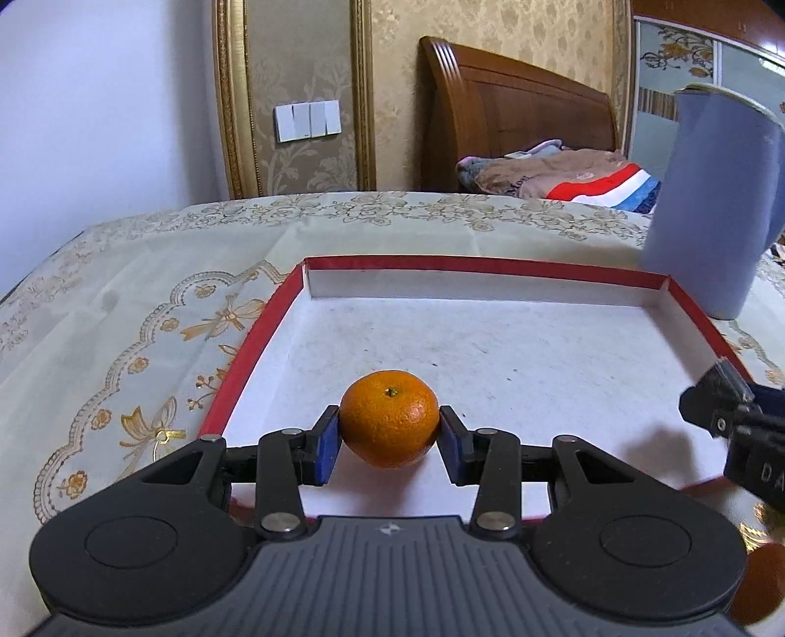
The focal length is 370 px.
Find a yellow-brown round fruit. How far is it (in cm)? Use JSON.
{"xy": [388, 416], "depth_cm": 13.3}
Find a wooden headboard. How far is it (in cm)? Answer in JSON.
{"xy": [494, 105], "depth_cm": 111.4}
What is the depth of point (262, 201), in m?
0.53
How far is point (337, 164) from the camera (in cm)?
91.4
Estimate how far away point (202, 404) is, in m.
0.20
